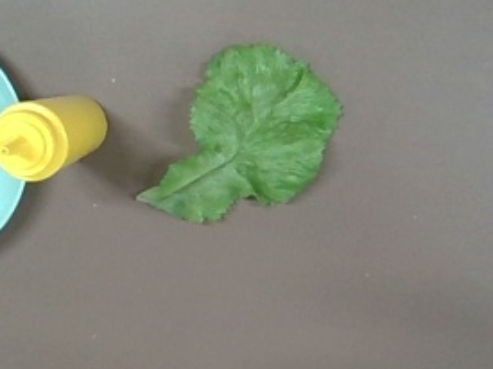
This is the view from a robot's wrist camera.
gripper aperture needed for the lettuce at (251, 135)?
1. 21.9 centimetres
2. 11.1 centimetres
2. 11.1 centimetres
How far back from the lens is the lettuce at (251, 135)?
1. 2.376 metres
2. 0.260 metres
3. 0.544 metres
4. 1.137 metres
3. 0.544 metres
